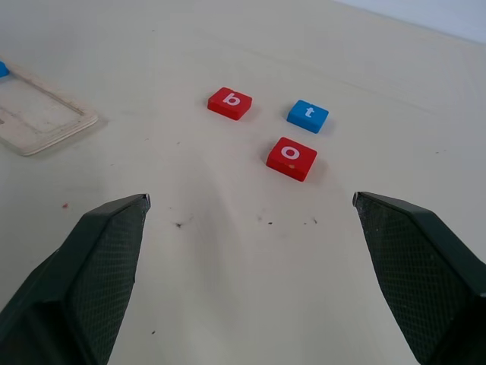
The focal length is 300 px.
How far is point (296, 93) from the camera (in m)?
0.314
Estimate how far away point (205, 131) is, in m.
0.249
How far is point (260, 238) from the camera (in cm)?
18.6
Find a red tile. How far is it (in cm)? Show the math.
Position in the image: (292, 159)
Endpoints: (272, 149), (310, 167)
Apparent span = √((310 − 272)² + (167 − 149)²) = 42 px
True span ≈ 3.1 cm
Depth = focal length × true span ÷ apparent span = 300 × 3.1 ÷ 42 = 22.1 cm
